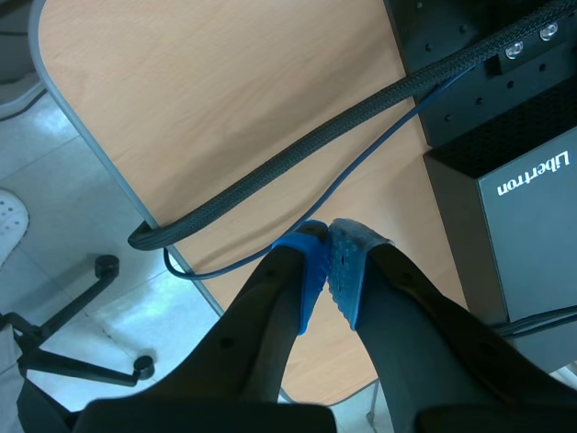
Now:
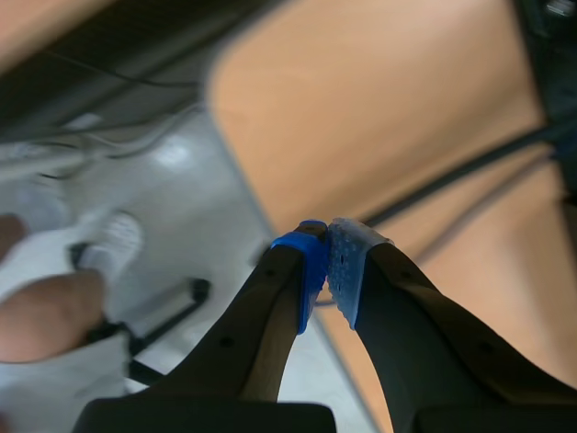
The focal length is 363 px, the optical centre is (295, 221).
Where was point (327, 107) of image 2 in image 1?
[185, 62]
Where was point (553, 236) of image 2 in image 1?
[421, 188]
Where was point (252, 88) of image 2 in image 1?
[92, 40]
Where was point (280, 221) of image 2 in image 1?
[151, 193]
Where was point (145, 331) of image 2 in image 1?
[49, 317]
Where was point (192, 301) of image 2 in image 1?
[98, 280]
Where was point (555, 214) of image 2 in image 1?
[421, 167]
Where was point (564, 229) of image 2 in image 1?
[430, 181]
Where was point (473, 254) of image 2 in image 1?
[351, 210]
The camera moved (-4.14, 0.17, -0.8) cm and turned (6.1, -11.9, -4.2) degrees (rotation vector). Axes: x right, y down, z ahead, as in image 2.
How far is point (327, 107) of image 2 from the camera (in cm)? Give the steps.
Same point in image 1: (185, 62)
Lens distortion: small
With the camera's turn undone = (185, 62) rotated by (-6.1, 11.9, 4.2) degrees = (276, 107)
Shift in x = 276 - 327 = -51 px
Pixels from centre = 276 - 295 = -19 px
Depth = (focal length * move right - pixels from centre * move ahead) / shift = (363 * (-4.14) - (-19) * (-0.8)) / (-51) = (-1502.82 - 15.2) / (-51) = -1518.02 / (-51) = 29.8 cm
